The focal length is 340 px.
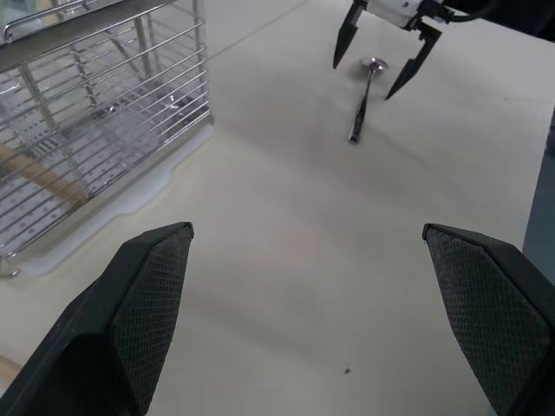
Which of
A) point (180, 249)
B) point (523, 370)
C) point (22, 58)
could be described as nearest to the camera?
point (523, 370)

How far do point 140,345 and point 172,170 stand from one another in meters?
0.257

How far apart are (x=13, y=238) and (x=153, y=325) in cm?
23.3

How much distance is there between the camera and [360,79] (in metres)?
0.417

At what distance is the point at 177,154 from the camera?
0.317 meters

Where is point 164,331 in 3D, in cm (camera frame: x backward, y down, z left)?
(-7.9, 2.8, 2.6)

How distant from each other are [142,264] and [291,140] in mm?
287

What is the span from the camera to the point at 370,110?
15.06 inches

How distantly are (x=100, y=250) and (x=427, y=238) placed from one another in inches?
9.22

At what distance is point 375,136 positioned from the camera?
0.356m

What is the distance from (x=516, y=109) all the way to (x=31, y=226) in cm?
52.5

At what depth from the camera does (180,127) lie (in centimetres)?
31.9

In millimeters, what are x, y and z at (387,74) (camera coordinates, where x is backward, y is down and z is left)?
(-429, -171, -138)

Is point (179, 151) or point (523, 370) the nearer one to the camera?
point (523, 370)

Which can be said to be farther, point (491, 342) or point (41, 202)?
point (41, 202)

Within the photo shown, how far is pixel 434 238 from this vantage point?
0.327 feet

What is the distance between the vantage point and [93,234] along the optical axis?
0.858 feet

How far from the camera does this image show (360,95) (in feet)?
1.300

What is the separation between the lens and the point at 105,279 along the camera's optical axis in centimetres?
6.6

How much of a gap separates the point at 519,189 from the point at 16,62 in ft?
1.347

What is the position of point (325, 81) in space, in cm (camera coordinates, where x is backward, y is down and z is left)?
(-40.8, -15.3, -5.8)

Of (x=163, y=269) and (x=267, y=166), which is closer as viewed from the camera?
(x=163, y=269)

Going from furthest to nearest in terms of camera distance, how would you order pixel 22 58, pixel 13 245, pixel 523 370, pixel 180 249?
1. pixel 13 245
2. pixel 22 58
3. pixel 180 249
4. pixel 523 370
